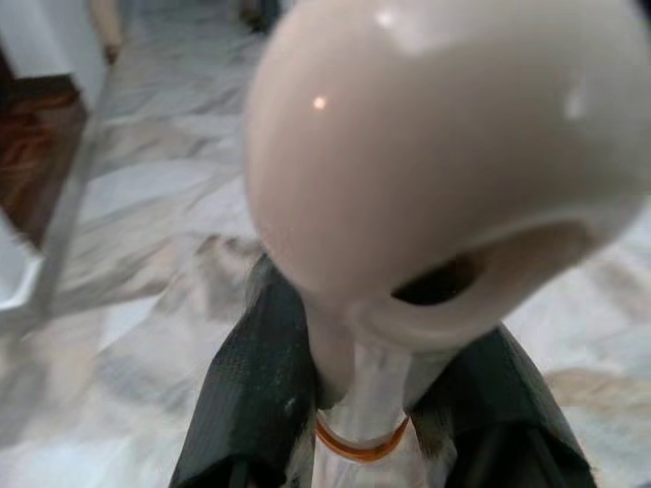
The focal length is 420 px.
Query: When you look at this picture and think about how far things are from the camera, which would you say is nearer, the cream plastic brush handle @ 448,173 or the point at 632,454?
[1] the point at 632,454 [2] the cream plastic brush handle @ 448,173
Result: [2] the cream plastic brush handle @ 448,173
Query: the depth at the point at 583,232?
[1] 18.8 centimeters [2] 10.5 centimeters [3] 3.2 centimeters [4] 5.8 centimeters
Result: [4] 5.8 centimeters
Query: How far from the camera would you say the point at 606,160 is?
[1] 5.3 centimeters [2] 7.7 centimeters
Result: [1] 5.3 centimeters
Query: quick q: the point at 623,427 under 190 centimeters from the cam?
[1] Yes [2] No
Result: [1] Yes
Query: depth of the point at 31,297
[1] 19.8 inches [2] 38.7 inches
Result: [2] 38.7 inches
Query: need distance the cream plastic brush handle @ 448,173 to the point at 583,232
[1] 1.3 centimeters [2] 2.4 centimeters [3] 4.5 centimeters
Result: [2] 2.4 centimeters
